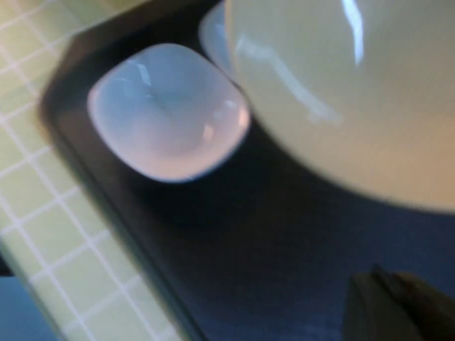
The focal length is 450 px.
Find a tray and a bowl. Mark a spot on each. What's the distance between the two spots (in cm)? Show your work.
Tray: at (249, 240), depth ≈ 39.7 cm
Bowl: at (167, 108), depth ≈ 43.3 cm
Offset in the image plane ≈ 14.3 cm
Depth offset = 43.3 - 39.7 = 3.6 cm
Total distance = √(offset in the image plane² + depth offset²) = √(14.3² + 3.6²) = 14.7 cm
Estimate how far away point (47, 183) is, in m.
0.404
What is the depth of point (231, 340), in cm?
36.3
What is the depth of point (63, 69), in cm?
42.0
